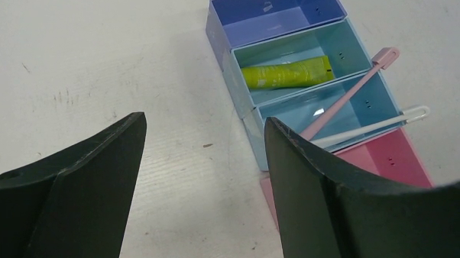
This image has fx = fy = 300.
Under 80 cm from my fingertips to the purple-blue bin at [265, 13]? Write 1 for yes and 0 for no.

1

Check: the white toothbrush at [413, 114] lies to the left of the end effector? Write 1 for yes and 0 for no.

0

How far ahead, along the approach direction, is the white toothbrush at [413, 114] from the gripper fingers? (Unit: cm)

11.4 cm

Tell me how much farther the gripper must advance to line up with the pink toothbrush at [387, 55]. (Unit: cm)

17.6 cm

